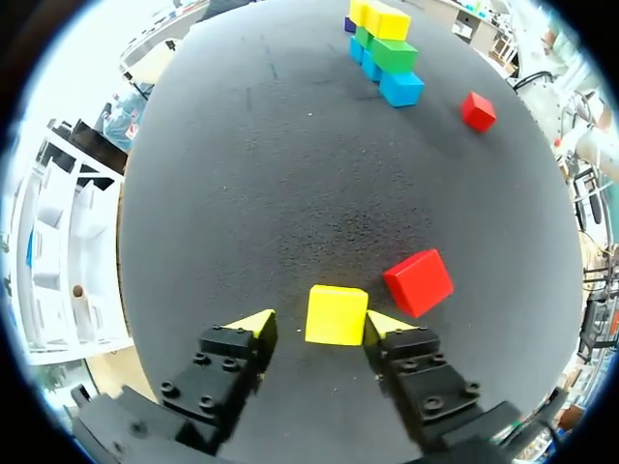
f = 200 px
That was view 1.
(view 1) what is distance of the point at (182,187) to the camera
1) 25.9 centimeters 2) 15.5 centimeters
2)
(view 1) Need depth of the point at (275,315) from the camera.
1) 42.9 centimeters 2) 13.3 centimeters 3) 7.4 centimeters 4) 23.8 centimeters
2)
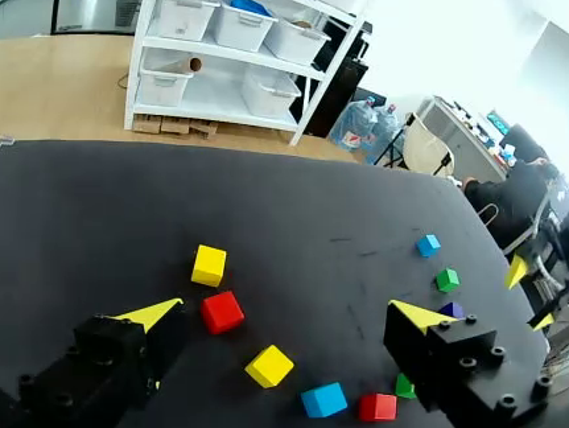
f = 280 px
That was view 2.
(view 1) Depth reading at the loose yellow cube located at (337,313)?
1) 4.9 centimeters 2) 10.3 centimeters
2)
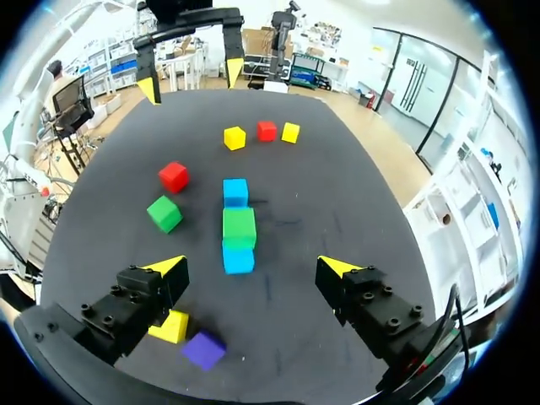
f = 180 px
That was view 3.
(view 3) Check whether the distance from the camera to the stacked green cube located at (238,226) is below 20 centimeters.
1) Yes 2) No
1)
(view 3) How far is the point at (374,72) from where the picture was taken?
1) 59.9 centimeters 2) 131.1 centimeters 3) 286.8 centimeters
3)
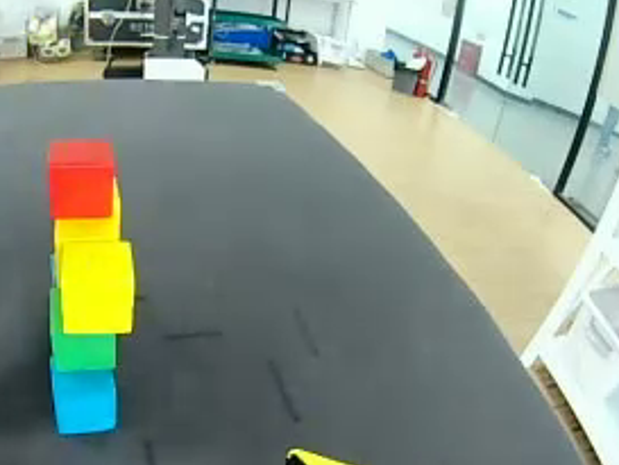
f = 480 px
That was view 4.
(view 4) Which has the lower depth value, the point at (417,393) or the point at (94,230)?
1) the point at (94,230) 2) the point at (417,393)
1)
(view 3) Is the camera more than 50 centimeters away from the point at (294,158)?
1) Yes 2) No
2)
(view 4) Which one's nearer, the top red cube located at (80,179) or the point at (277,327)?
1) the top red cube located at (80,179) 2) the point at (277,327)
1)
